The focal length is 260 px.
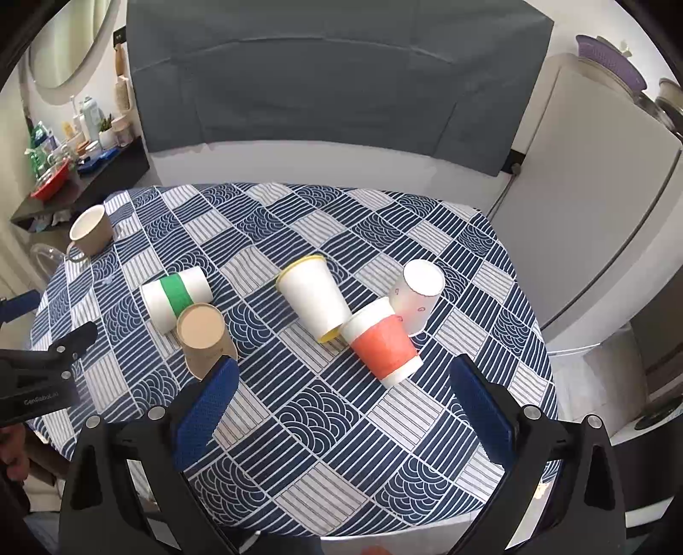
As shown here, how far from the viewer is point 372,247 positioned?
441 mm

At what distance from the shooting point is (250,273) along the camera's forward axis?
0.378 meters

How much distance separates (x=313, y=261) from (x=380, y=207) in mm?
258

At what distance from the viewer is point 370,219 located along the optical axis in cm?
48.2

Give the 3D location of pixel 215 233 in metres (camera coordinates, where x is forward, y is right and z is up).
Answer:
(0.421, -0.222, 0.086)

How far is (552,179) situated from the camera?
0.522 m

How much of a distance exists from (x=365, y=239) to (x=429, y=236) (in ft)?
0.423

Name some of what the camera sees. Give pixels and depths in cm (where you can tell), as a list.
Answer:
- white yellow-rimmed cup (314, 299): 29.9 cm
- small white cup (416, 295): 28.3 cm
- orange cup (386, 346): 27.1 cm
- grey cloth (333, 77): 49.4 cm
- white fridge (598, 214)

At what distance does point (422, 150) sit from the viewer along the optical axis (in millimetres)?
665

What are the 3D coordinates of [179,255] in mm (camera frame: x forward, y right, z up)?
(380, -272, 45)

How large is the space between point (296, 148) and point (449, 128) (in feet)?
1.445

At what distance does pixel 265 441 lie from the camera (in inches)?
9.61

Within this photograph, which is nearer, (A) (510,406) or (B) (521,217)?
(A) (510,406)

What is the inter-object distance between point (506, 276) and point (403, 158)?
45.9 centimetres

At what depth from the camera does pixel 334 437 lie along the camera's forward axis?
257 mm

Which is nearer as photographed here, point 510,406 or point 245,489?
point 510,406

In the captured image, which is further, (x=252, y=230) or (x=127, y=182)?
(x=127, y=182)

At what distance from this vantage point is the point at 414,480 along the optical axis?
22.8 cm
